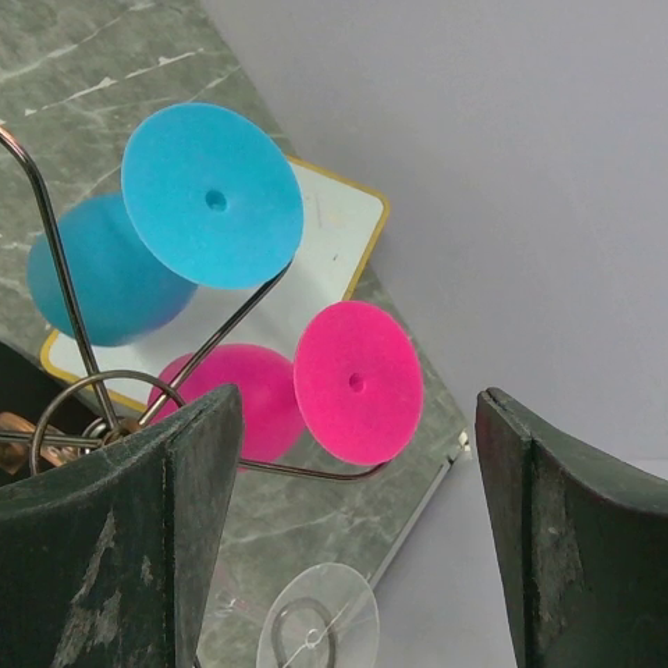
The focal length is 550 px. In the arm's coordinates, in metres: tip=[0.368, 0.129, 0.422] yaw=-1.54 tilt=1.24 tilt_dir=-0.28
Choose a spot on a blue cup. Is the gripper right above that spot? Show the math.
Blue cup: at (130, 295)
Spot straight below the gripper: (50, 438)
Error right in the image ≈ -0.020 m, ignoring height (the point only appears right of the landing spot because of the viewpoint)
Error up in the image ≈ 0.061 m
Image right, in the arm's axes = (cos(yaw), sin(yaw)) = (cos(-1.54), sin(-1.54)) = (0.031, -1.000)
Image up, in the arm's axes = (-sin(yaw), cos(yaw)) = (1.000, 0.031)
Move = error right * image right + error up * image up = -0.020 * (0.031, -1.000) + 0.061 * (1.000, 0.031) = (0.060, 0.022) m
Target = tip + move = (0.368, 0.129) + (0.060, 0.022) = (0.428, 0.151) m
Length of the move = sqrt(0.060^2 + 0.022^2) = 0.064 m
Lined up (within 0.02 m)? 0.064 >= 0.02, so no
